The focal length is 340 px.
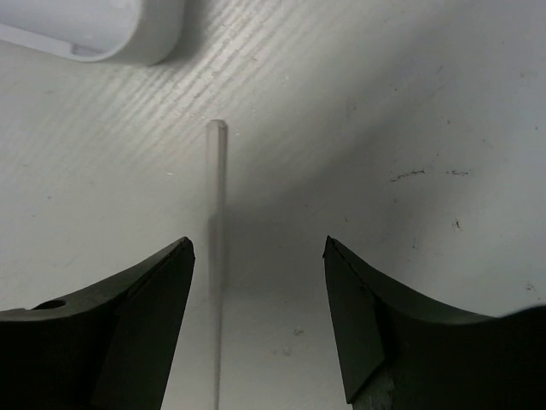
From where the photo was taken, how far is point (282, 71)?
0.141 metres

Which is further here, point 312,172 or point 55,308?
point 312,172

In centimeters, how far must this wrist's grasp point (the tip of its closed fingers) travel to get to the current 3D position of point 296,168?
4.0

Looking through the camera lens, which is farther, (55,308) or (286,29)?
(286,29)

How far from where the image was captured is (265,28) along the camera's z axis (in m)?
0.135

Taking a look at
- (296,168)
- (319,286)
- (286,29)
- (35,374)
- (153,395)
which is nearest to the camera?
(35,374)

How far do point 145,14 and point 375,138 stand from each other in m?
0.103

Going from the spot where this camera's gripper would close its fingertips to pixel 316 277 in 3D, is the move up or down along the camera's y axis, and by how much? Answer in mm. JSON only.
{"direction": "down", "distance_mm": 19}

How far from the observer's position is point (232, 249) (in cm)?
17.2

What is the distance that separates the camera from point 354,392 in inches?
3.84

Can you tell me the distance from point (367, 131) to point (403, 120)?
17mm

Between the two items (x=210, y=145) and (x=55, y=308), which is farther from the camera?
(x=210, y=145)

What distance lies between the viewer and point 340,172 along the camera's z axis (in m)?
0.156

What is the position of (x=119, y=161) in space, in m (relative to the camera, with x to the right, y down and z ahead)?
(-0.073, -0.023, 0.157)

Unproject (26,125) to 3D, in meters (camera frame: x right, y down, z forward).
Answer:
(-0.114, -0.039, 0.153)

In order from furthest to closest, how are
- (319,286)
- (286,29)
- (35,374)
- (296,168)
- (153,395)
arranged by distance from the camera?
(319,286)
(296,168)
(286,29)
(153,395)
(35,374)

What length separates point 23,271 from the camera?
0.181 m

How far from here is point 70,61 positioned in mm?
143

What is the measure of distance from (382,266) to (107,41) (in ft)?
0.535

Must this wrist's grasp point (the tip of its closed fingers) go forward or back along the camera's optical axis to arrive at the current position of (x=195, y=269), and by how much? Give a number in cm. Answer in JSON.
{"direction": "forward", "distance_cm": 2.7}

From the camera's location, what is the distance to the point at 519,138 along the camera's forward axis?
0.483ft

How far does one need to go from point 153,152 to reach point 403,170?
0.382 ft

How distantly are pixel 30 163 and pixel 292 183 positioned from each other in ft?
0.415

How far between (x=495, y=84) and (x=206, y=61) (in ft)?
0.402

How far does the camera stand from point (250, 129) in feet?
0.492

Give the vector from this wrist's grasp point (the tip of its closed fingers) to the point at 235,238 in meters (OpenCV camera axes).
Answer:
(-0.013, -0.002, 0.020)

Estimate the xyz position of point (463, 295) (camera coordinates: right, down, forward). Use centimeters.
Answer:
(10.2, 4.6, 17.7)
